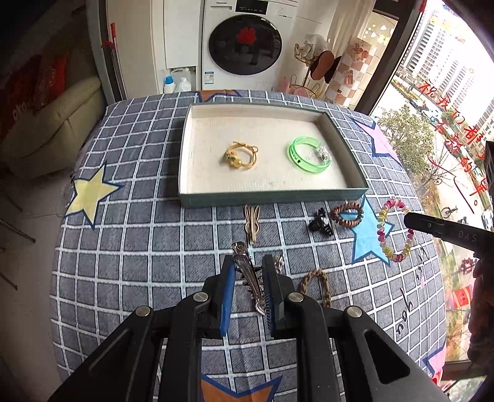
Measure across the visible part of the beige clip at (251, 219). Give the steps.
Real size ≈ 5.5 cm
Edges: (251, 205), (251, 245)
Size in pixels = 245 − 205 = 40 px
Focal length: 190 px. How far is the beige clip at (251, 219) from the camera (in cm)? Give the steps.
Distance from the camera = focal length × real size / size in pixels = 190 × 5.5 / 40 = 26.1 cm
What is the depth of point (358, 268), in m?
0.242
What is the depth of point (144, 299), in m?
0.188
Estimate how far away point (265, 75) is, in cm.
116.5
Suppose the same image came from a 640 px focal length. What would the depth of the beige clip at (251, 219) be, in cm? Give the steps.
Distance from the camera = focal length × real size / size in pixels = 640 × 5.5 / 40 = 88.0 cm
